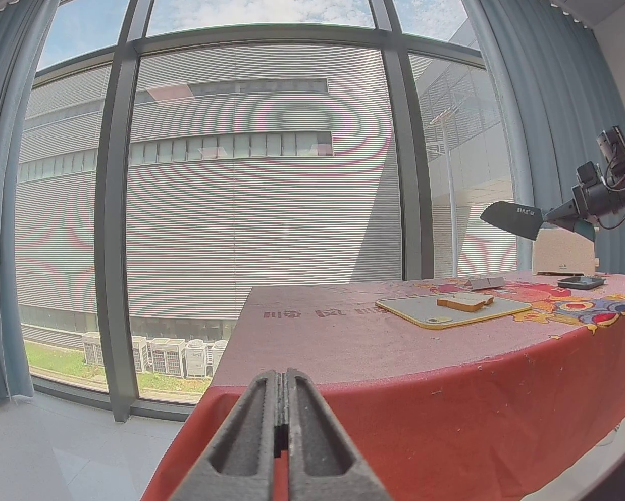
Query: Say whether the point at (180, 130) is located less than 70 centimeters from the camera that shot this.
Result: Nope.
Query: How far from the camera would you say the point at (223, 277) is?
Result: Approximately 116.0 centimeters.
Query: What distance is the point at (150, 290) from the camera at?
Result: Approximately 111.2 centimeters.
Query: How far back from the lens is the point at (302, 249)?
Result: Approximately 120.8 centimeters.
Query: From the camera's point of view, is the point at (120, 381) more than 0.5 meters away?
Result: Yep.
